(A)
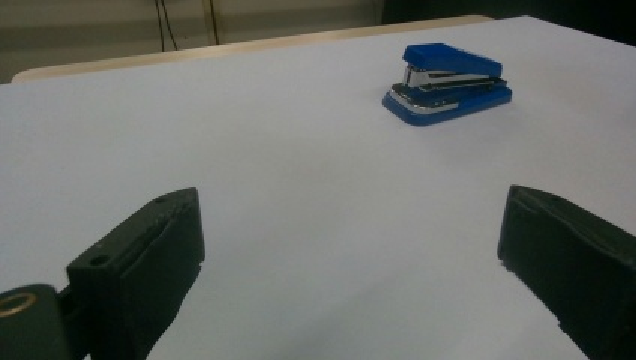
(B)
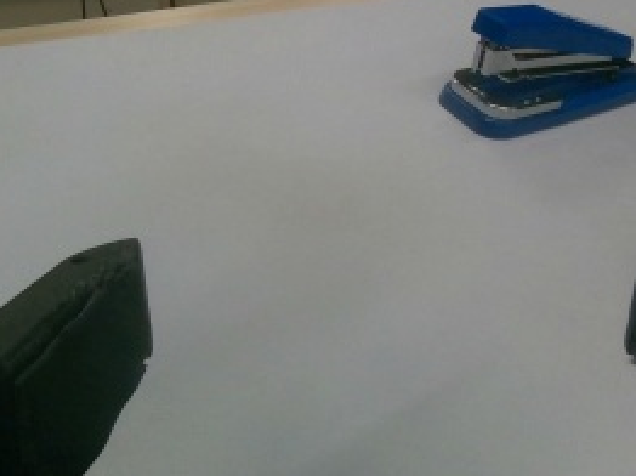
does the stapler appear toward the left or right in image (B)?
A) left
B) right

B

